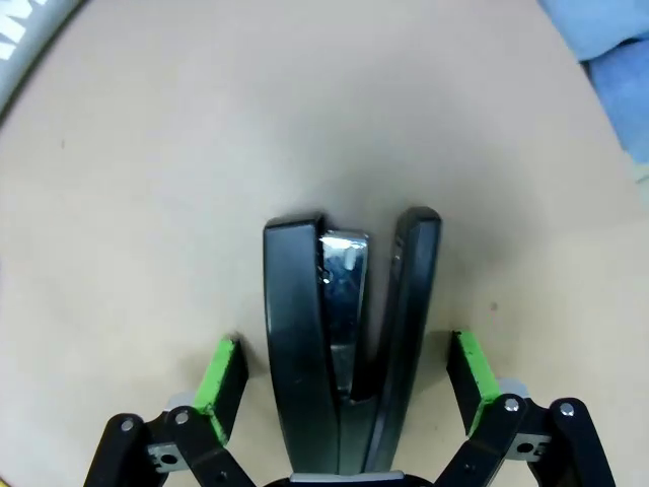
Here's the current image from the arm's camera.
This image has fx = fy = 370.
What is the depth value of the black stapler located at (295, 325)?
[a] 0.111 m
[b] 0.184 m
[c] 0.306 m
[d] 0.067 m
[a] 0.111 m
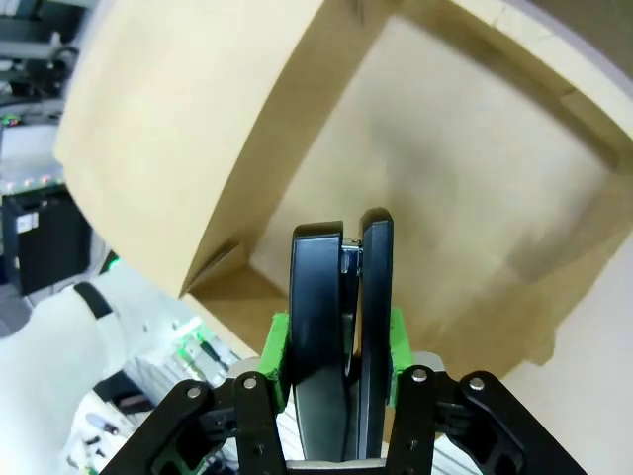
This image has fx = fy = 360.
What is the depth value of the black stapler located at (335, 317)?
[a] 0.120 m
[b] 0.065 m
[a] 0.120 m
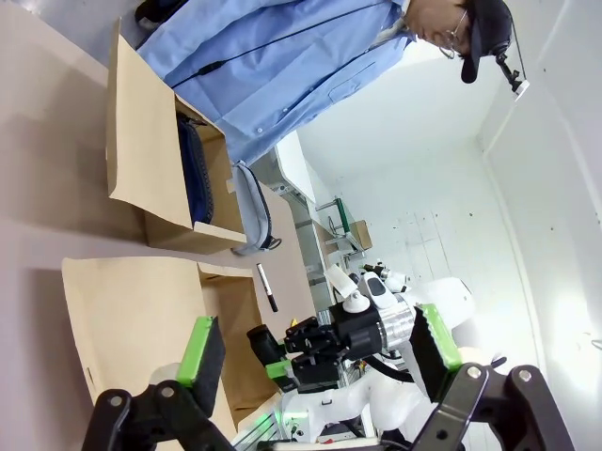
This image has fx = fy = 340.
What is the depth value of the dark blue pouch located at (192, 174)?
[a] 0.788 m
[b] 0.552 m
[b] 0.552 m
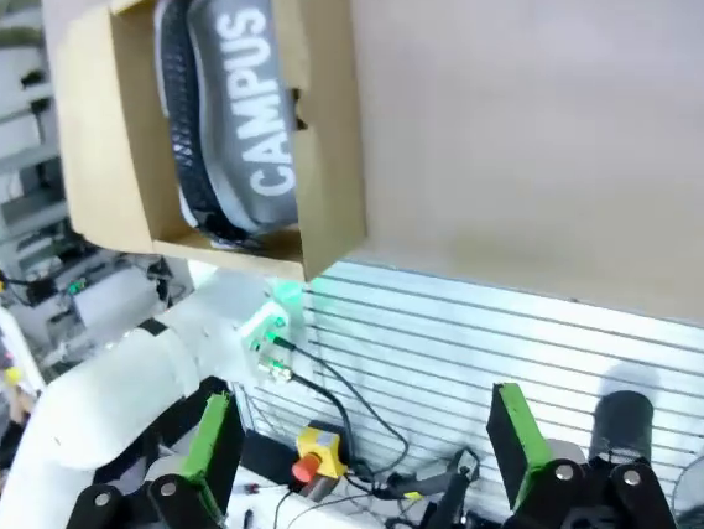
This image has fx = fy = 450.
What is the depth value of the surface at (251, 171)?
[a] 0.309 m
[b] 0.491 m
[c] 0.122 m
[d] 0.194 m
[a] 0.309 m
